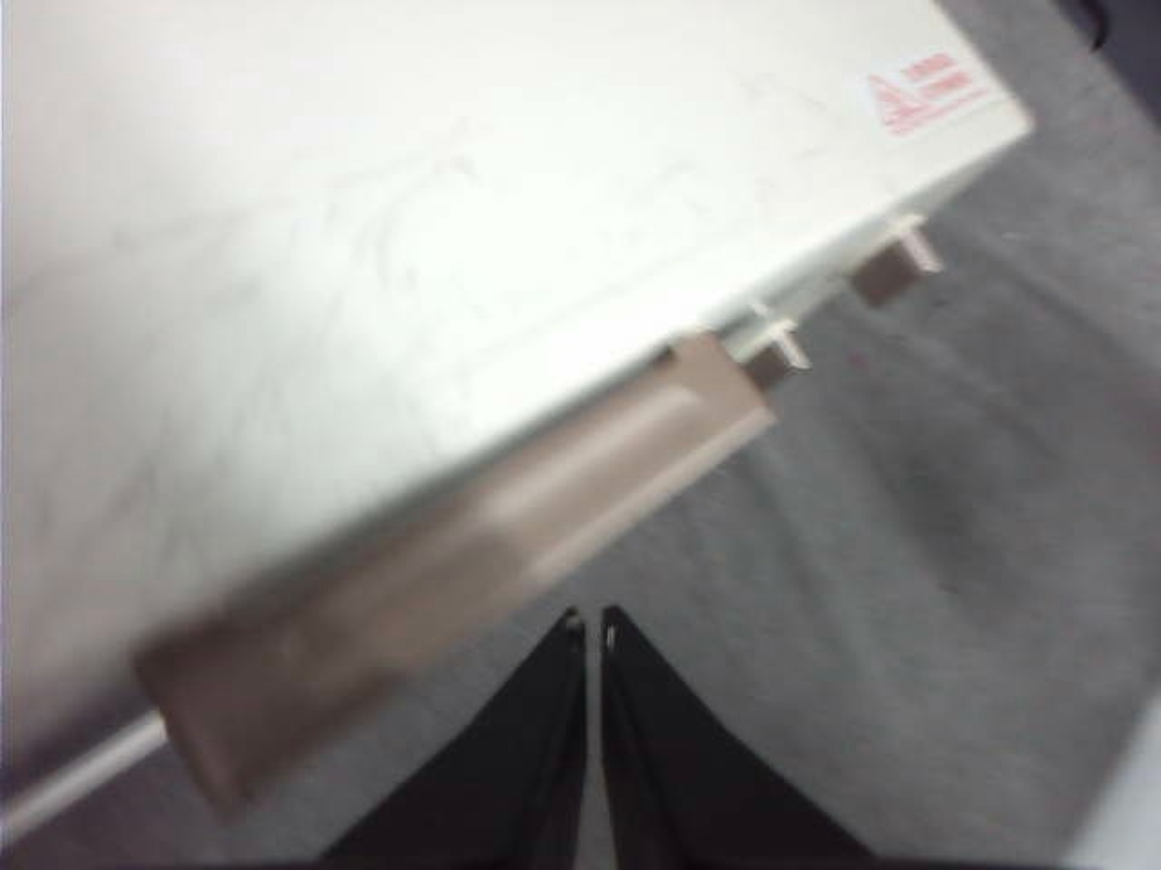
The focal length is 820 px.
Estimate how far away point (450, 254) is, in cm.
16.2
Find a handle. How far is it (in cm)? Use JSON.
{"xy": [251, 687], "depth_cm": 13.3}
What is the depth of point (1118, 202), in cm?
64.8
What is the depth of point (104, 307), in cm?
13.5
